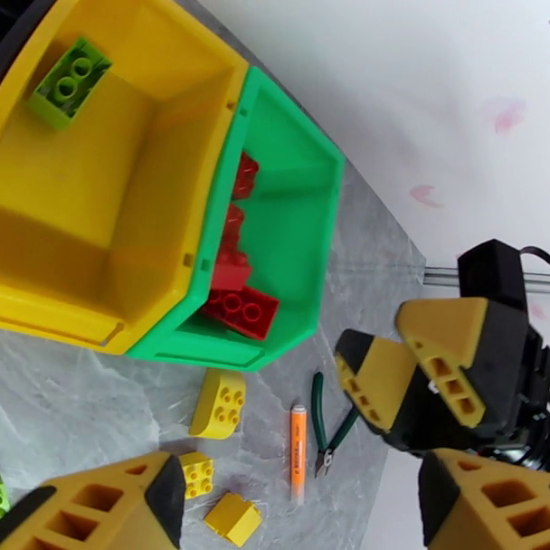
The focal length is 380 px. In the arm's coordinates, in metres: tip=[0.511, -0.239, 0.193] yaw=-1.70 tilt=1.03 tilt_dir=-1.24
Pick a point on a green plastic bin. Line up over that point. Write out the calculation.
Green plastic bin: pixel (290, 209)
Going straight down, the gripper lands at: (58, 348)
Error right in the image ≈ 0.175 m
Error up in the image ≈ 0.088 m
Image right, in the arm's axes = (cos(yaw), sin(yaw)) = (cos(-1.70), sin(-1.70)) = (-0.129, -0.992)
Image up, in the arm's axes = (-sin(yaw), cos(yaw)) = (0.992, -0.129)
Move = error right × image right + error up × image up = 0.175 × (-0.129, -0.992) + 0.088 × (0.992, -0.129) = (0.065, -0.185) m
Target = tip + move = (0.511, -0.239) + (0.065, -0.185) = (0.576, -0.424) m
Distance to move = √(0.065² + (-0.185)²) = 0.196 m
Already lined up (within 0.02 m)? 0.196 ≥ 0.02, so no
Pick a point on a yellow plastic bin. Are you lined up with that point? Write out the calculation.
Yellow plastic bin: pixel (77, 220)
Going straight down, the gripper lands at: (58, 348)
Error right in the image ≈ 0.015 m
Error up in the image ≈ 0.076 m
Image right, in the arm's axes = (cos(yaw), sin(yaw)) = (cos(-1.70), sin(-1.70)) = (-0.129, -0.992)
Image up, in the arm's axes = (-sin(yaw), cos(yaw)) = (0.992, -0.129)
Move = error right × image right + error up × image up = 0.015 × (-0.129, -0.992) + 0.076 × (0.992, -0.129) = (0.073, -0.025) m
Target = tip + move = (0.511, -0.239) + (0.073, -0.025) = (0.584, -0.264) m
Distance to move = √(0.073² + (-0.025)²) = 0.077 m
Lined up (within 0.02 m)? 0.077 ≥ 0.02, so no
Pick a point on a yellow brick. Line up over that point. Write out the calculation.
Yellow brick: pixel (222, 393)
Going straight down, the gripper lands at: (58, 348)
Error right in the image ≈ 0.119 m
Error up in the image ≈ -0.053 m
Image right, in the arm's axes = (cos(yaw), sin(yaw)) = (cos(-1.70), sin(-1.70)) = (-0.129, -0.992)
Image up, in the arm's axes = (-sin(yaw), cos(yaw)) = (0.992, -0.129)
Move = error right × image right + error up × image up = 0.119 × (-0.129, -0.992) + (-0.053) × (0.992, -0.129) = (-0.068, -0.111) m
Target = tip + move = (0.511, -0.239) + (-0.068, -0.111) = (0.443, -0.350) m
Distance to move = √((-0.068)² + (-0.111)²) = 0.130 m
Already lined up (within 0.02 m)? 0.130 ≥ 0.02, so no
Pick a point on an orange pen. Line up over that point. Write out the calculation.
Orange pen: pixel (298, 415)
Going straight down, the gripper lands at: (58, 348)
Error right in the image ≈ 0.234 m
Error up in the image ≈ -0.116 m
Image right, in the arm's axes = (cos(yaw), sin(yaw)) = (cos(-1.70), sin(-1.70)) = (-0.129, -0.992)
Image up, in the arm's axes = (-sin(yaw), cos(yaw)) = (0.992, -0.129)
Move = error right × image right + error up × image up = 0.234 × (-0.129, -0.992) + (-0.116) × (0.992, -0.129) = (-0.145, -0.217) m
Target = tip + move = (0.511, -0.239) + (-0.145, -0.217) = (0.366, -0.456) m
Distance to move = √((-0.145)² + (-0.217)²) = 0.261 m
Already lined up (within 0.02 m)? 0.261 ≥ 0.02, so no
